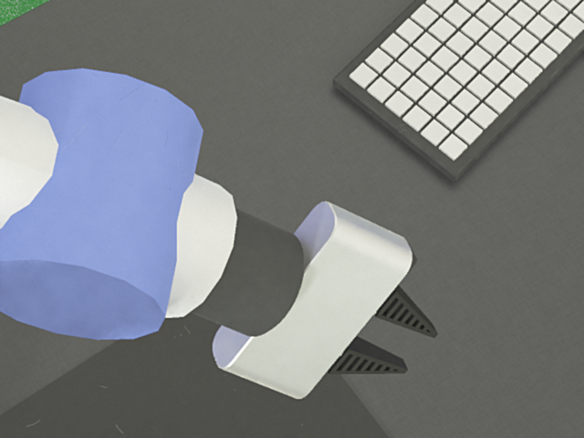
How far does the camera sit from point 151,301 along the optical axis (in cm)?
100.4

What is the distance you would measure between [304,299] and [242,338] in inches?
1.78

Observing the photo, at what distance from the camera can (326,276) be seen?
1.098m

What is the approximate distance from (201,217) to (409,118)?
0.518m

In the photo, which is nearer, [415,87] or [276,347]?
[276,347]

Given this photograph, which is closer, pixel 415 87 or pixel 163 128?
pixel 163 128

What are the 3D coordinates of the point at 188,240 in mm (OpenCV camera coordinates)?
(-56, 12, 1035)

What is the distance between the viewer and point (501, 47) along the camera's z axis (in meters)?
1.565

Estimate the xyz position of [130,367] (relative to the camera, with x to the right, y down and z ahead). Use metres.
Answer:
(-0.122, 0.112, 1.453)

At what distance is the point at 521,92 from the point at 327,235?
50.4cm

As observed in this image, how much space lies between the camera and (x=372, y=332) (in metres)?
1.473

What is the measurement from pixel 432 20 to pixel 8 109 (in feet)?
2.071

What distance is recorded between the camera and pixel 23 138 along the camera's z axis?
99.9 centimetres

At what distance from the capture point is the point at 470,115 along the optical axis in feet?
5.038

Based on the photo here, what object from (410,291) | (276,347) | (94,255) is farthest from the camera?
(410,291)

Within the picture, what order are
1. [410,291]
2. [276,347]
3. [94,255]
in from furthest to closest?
[410,291] > [276,347] > [94,255]

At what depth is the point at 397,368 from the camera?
116.9 cm

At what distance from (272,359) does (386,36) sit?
0.508m

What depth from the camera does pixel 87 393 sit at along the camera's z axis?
4.735ft

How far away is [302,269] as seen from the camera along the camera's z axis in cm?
108.7

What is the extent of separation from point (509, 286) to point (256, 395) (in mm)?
217

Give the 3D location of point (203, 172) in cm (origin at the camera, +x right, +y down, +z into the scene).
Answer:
(-7.0, -3.7, 152.6)
